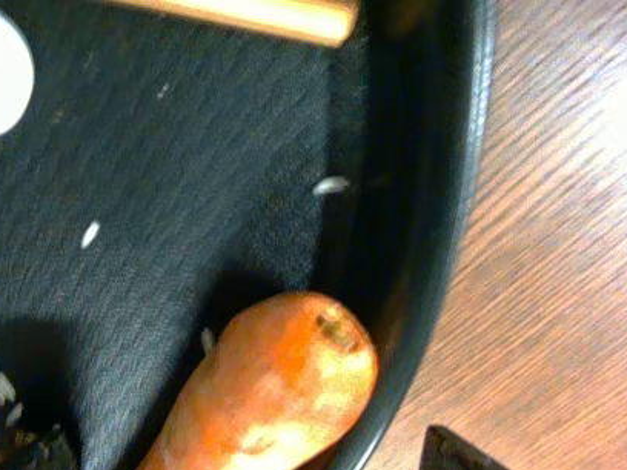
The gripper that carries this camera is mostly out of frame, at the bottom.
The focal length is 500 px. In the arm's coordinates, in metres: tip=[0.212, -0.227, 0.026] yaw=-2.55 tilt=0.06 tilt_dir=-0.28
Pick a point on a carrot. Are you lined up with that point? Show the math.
Carrot: pixel (277, 389)
Spot straight below the gripper: (245, 453)
Gap right in the picture ≈ 0.006 m
Gap up in the picture ≈ 0.016 m
Picture right, in the arm's axes = (cos(yaw), sin(yaw)) = (cos(-2.55), sin(-2.55)) = (-0.830, -0.558)
Picture up, in the arm's axes = (-sin(yaw), cos(yaw)) = (0.558, -0.830)
Move = gap right × picture right + gap up × picture up = 0.006 × (-0.830, -0.558) + 0.016 × (0.558, -0.830) = (0.004, -0.017) m
Target = tip + move = (0.212, -0.227) + (0.004, -0.017) = (0.216, -0.244) m
Length of the move = √(0.004² + (-0.017)²) = 0.017 m
Lined up (within 0.02 m)? 0.017 < 0.02, so yes
